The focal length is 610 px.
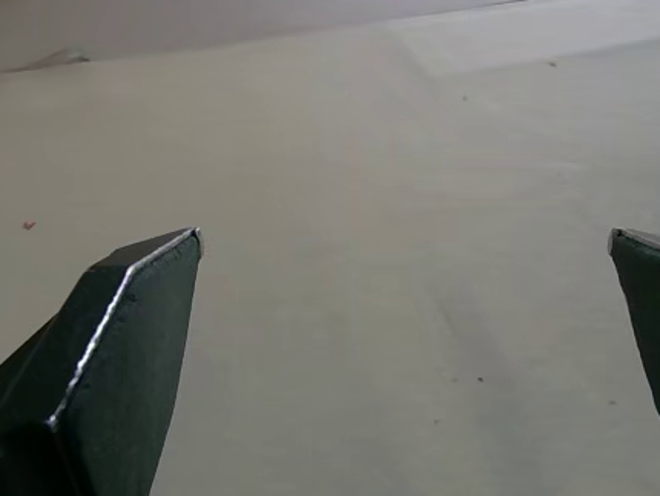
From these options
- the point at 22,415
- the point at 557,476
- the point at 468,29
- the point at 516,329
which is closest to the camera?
the point at 22,415

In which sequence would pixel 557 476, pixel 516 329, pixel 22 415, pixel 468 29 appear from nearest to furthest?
pixel 22 415 < pixel 557 476 < pixel 516 329 < pixel 468 29

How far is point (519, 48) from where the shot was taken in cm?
27.4

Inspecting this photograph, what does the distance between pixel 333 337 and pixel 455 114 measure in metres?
0.117

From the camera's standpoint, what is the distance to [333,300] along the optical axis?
0.591 feet

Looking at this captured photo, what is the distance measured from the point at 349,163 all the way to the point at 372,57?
0.072 metres

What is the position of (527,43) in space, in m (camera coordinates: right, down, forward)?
(0.093, -0.097, 0.277)

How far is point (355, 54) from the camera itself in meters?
0.269

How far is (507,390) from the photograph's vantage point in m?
0.165

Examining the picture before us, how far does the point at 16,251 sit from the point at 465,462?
0.143m

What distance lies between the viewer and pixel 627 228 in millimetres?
207

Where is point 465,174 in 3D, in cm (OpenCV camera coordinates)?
(5.0, -2.7, 21.9)

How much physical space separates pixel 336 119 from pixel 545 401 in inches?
5.20

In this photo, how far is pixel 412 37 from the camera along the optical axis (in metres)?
0.279

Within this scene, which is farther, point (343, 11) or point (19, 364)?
point (343, 11)

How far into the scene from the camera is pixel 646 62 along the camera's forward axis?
0.267m

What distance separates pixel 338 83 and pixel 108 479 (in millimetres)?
211

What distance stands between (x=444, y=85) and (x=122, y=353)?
0.706ft

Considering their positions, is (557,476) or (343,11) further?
(343,11)

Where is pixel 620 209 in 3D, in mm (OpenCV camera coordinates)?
(105, -14, 212)

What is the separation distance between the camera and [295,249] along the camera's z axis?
19.3 cm

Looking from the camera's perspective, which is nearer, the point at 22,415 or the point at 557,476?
the point at 22,415

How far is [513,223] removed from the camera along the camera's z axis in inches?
8.02
